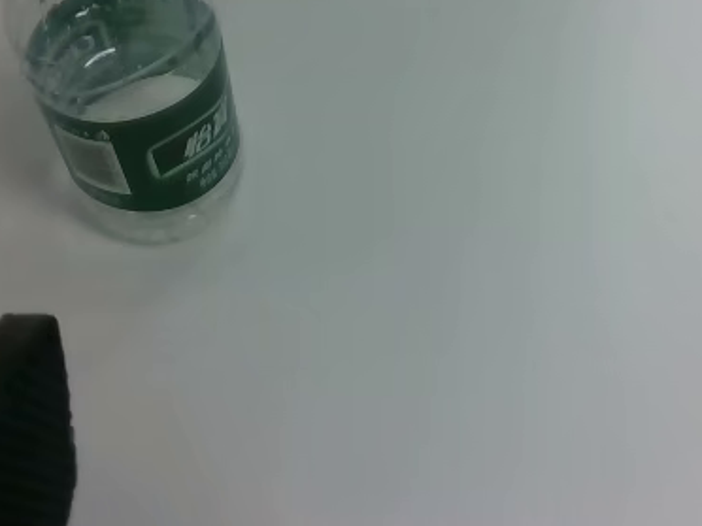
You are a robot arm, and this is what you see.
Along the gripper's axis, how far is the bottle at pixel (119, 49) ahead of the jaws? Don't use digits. two hundred eight millimetres
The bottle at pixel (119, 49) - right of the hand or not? no
